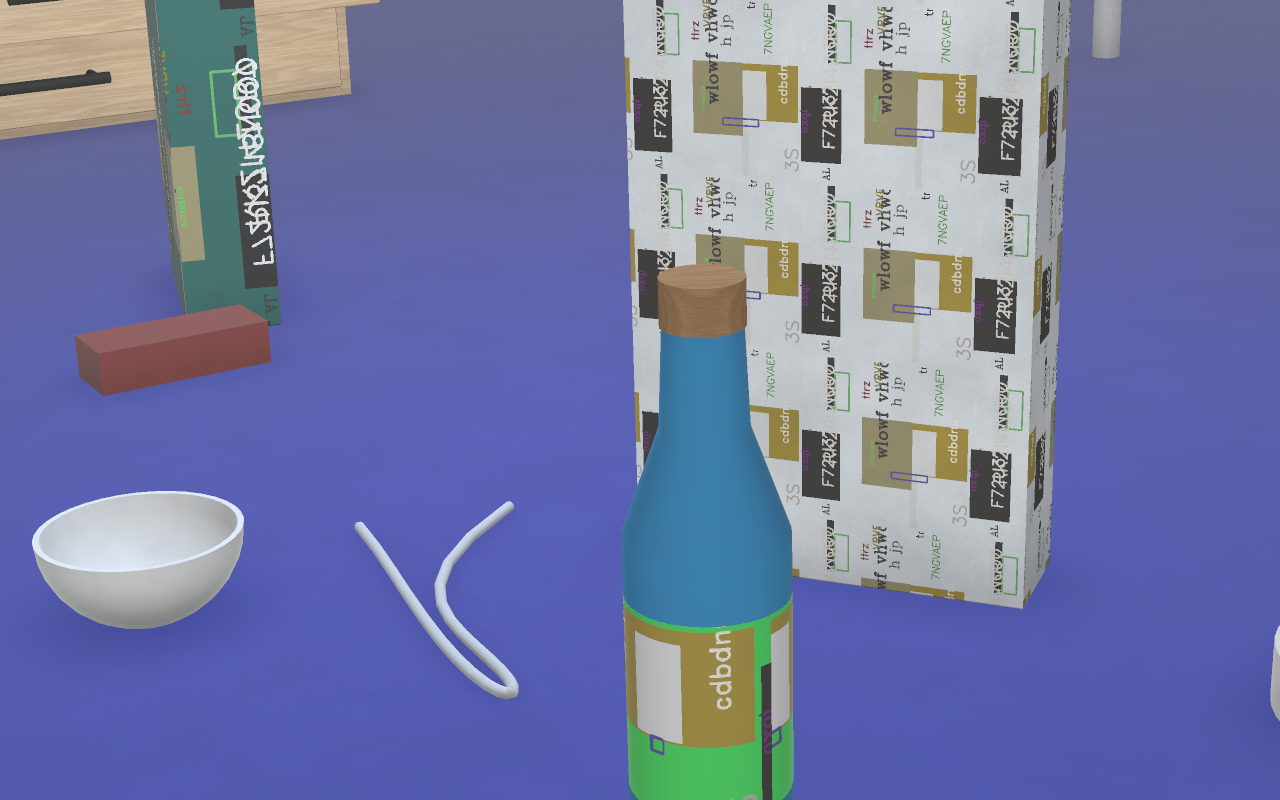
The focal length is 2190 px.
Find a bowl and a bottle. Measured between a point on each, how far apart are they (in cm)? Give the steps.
Bowl: pixel (140, 544), depth ≈ 108.0 cm
Bottle: pixel (707, 568), depth ≈ 74.2 cm
Gap across the image ≈ 26.9 cm
Depth gap = 108.0 - 74.2 = 33.8 cm
Total distance = sqrt(gap across the image^2 + depth gap^2) = sqrt(26.9^2 + 33.8^2) = 43.2 cm
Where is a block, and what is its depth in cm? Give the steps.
Position in the image: (172, 349)
Edge pixels: (78, 367), (268, 331)
Size in the image = sqrt((268 - 78)^2 + (367 - 331)^2) = 193 px
Physical size ≈ 11.9 cm
Distance from the camera = focal length * physical size / size in the image = 2190 * 11.9 / 193 = 135.0 cm
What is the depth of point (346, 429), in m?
1.281
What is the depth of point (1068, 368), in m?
1.350
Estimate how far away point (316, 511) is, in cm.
116.3
